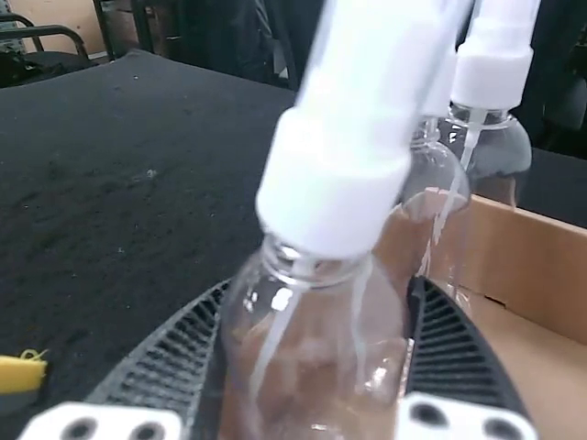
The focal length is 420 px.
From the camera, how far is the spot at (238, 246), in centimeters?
23.1
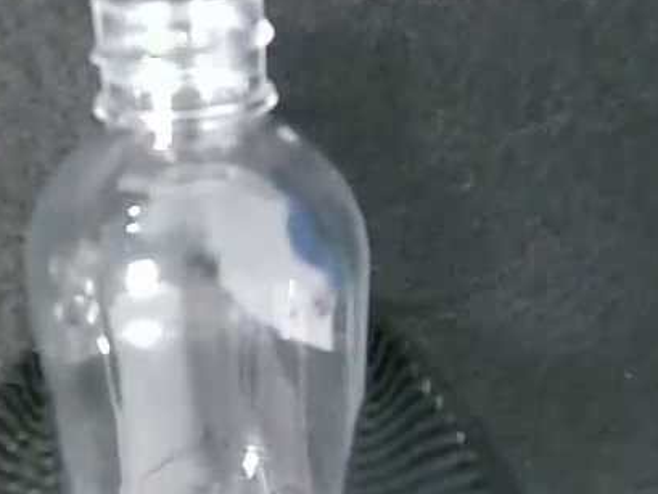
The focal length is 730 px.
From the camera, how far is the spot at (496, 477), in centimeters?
9.4
